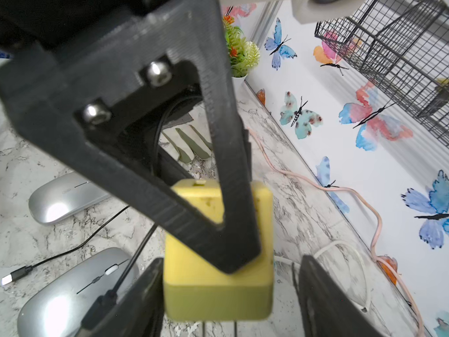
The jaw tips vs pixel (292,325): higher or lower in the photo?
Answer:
higher
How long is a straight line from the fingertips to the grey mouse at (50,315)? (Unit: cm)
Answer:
25.0 cm
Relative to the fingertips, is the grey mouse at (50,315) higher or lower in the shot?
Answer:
lower
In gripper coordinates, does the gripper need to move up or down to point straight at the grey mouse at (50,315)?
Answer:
down
